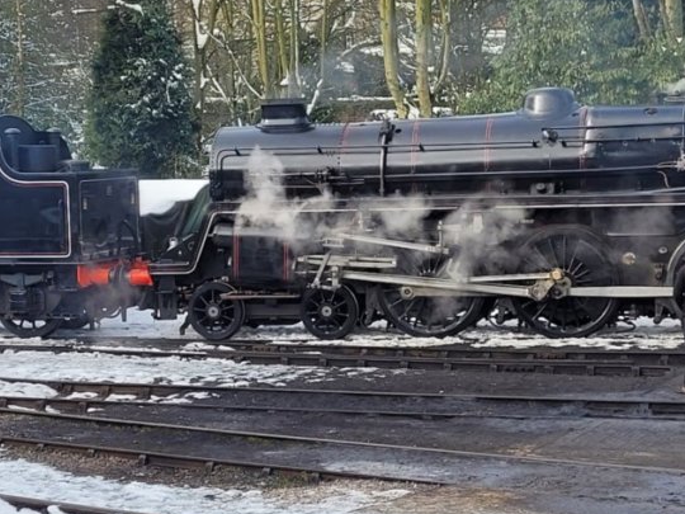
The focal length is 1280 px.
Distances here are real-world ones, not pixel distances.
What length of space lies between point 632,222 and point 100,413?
709cm

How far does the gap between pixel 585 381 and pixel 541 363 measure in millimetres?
861

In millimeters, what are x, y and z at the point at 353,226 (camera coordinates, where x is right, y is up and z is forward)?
(144, 403, 16968)

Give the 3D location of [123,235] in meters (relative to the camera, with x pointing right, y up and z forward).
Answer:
(-3.30, 0.32, 19.43)

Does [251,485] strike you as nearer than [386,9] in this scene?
Yes

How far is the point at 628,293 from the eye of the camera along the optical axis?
15.5 metres

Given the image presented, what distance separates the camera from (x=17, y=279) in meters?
18.2

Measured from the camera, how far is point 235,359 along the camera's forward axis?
50.9 ft

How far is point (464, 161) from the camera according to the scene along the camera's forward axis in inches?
647

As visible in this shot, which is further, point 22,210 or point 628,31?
point 628,31

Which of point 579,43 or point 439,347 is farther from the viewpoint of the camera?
point 579,43

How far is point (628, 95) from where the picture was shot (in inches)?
902

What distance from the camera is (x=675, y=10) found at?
78.8 feet

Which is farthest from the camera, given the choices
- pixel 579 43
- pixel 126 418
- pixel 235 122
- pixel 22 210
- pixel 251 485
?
pixel 235 122

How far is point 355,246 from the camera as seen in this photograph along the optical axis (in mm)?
16916

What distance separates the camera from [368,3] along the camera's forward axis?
36.3 meters

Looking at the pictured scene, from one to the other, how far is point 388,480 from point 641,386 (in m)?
4.42

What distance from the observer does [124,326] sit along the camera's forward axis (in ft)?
64.4

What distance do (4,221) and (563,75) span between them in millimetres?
10656

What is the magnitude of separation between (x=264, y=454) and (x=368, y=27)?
29.0 meters

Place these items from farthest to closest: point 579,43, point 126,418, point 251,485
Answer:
point 579,43, point 126,418, point 251,485

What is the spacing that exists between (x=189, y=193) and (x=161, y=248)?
3441 millimetres

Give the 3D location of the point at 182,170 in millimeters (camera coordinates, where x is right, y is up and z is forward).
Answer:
(-3784, 2035, 30388)
